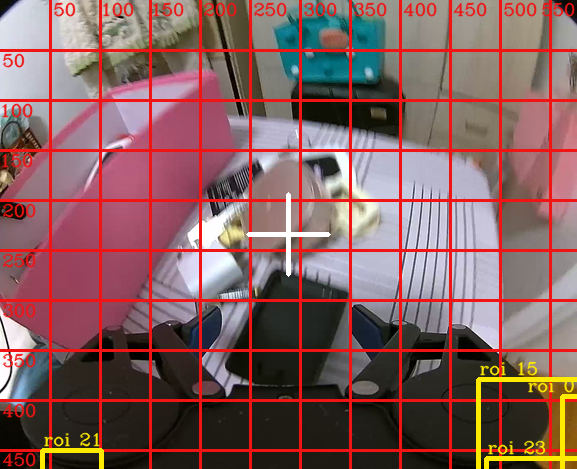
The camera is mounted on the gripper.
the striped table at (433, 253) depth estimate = 216 mm.
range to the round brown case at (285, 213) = 194 mm.
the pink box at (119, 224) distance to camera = 171 mm.
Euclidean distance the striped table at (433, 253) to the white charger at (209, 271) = 191 mm.
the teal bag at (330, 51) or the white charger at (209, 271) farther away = The teal bag.
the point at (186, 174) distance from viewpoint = 237 mm.
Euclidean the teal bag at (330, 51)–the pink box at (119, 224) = 764 mm.
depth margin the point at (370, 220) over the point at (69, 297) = 85 mm.
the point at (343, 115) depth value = 739 mm.
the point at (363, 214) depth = 217 mm.
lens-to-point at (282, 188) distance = 201 mm.
